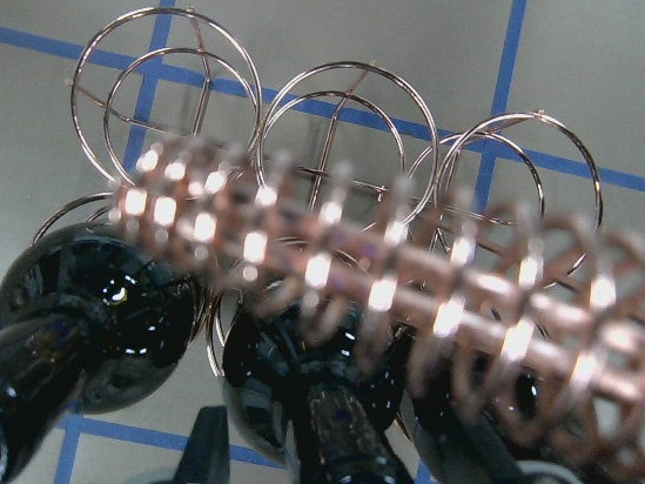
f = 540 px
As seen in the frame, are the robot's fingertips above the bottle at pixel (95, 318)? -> No.
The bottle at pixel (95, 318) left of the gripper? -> Yes.
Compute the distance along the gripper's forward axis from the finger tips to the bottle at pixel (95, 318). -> 0.8cm or so.
